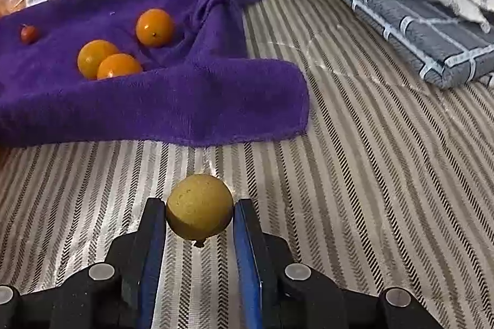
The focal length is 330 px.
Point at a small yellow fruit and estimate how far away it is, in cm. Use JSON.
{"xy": [198, 205], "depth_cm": 11.0}
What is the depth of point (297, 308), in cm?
6.6
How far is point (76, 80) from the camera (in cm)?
26.1
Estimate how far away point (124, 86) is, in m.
0.184
